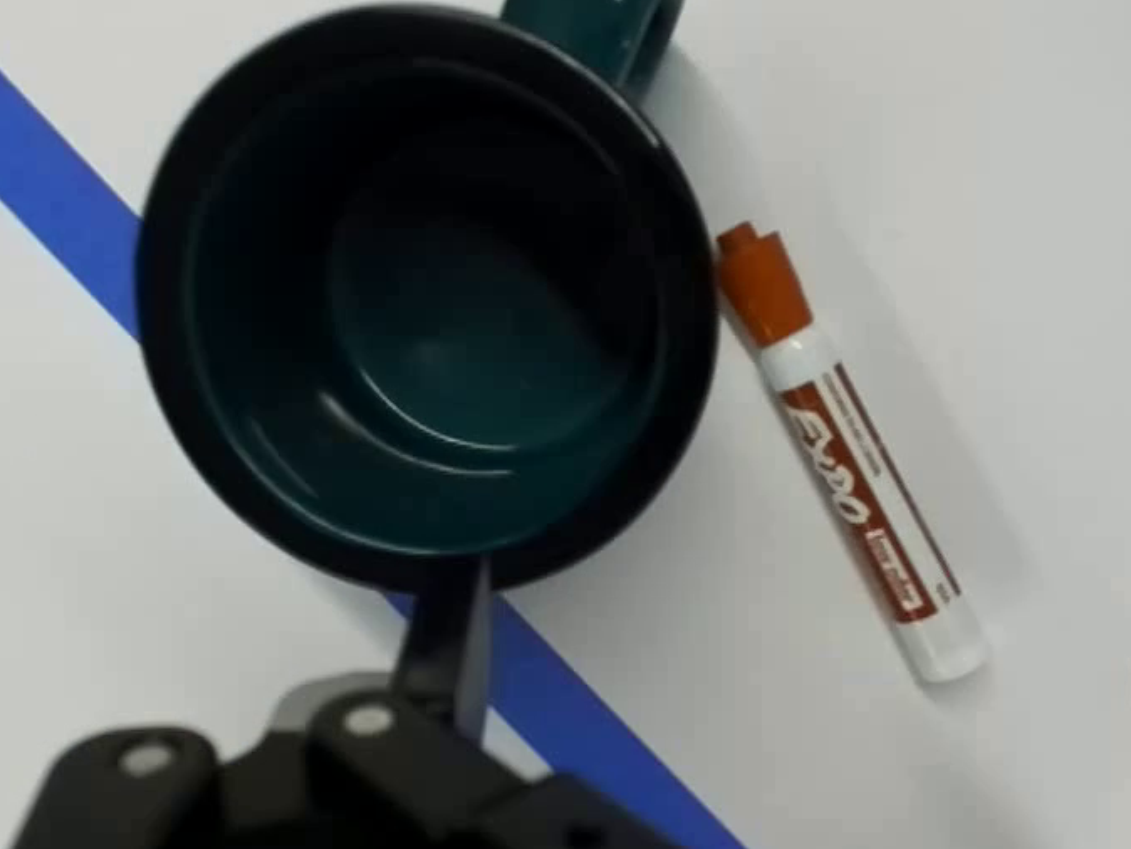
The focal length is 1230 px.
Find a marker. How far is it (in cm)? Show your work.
Pixel: (905, 567)
Edges: (737, 227), (959, 677)
Span in pixels = √((959 − 737)² + (677 − 227)²) = 502 px
Real span ≈ 12.2 cm
Depth = focal length × real span / span in pixels = 1230 × 12.2 / 502 = 29.9 cm
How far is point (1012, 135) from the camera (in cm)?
28.0
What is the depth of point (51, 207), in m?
0.307
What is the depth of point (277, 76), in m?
0.205
